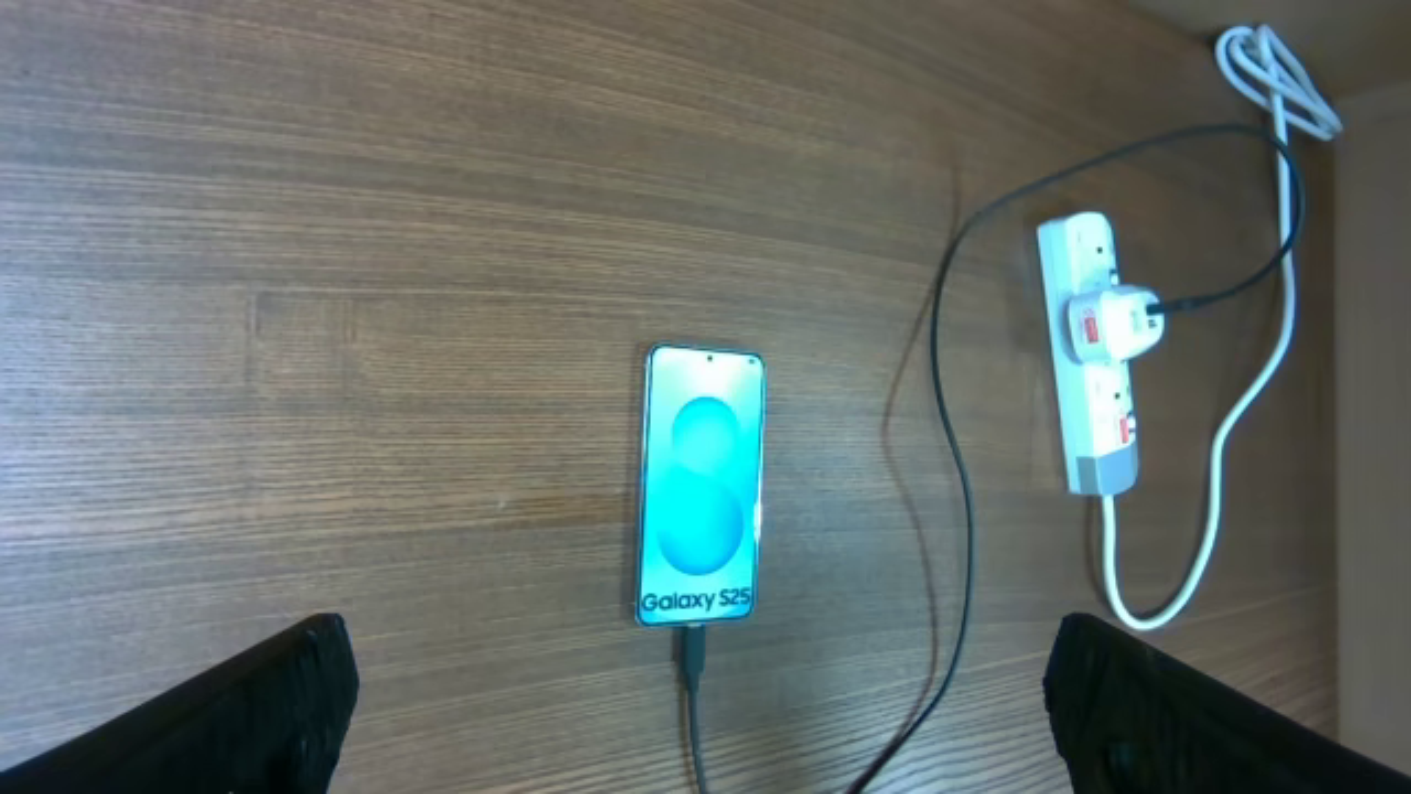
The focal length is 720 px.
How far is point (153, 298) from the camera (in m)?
0.28
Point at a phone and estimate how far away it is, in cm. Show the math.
Location: (702, 406)
Endpoints: (696, 623), (707, 349)
Span in the image = √((707 − 696)² + (623 − 349)²) = 274 px
Real span ≈ 14.5 cm
Distance = focal length × real span ÷ span in the image = 720 × 14.5 ÷ 274 = 38.1 cm
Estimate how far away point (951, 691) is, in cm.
47.8
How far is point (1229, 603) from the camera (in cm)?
64.3
